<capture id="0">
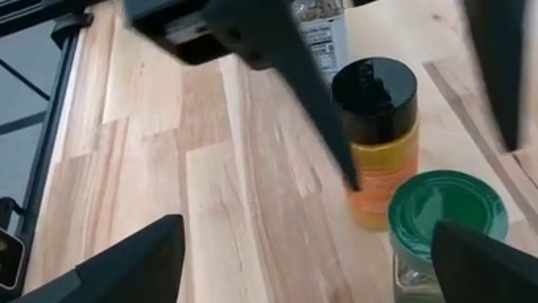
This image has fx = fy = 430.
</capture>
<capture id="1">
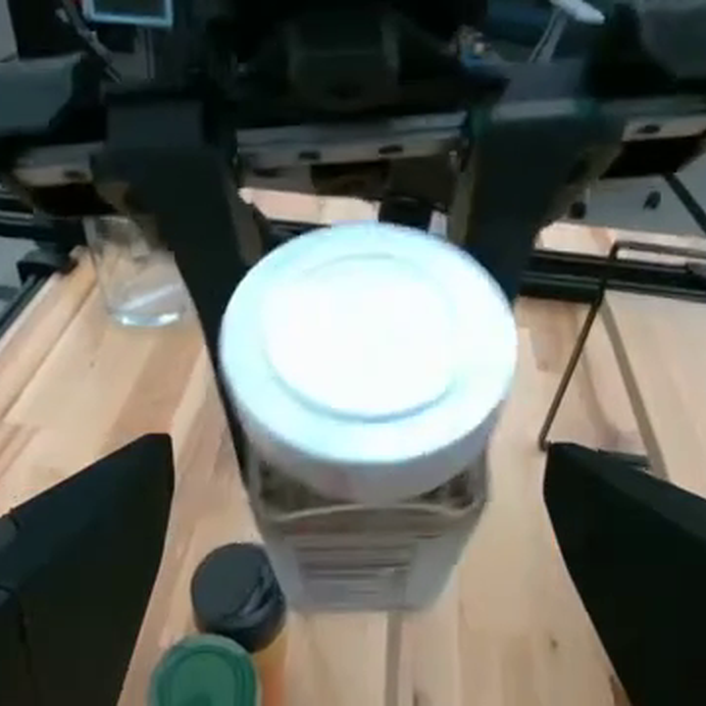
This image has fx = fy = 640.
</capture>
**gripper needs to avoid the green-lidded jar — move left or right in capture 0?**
Left

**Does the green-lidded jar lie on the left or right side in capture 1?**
Left

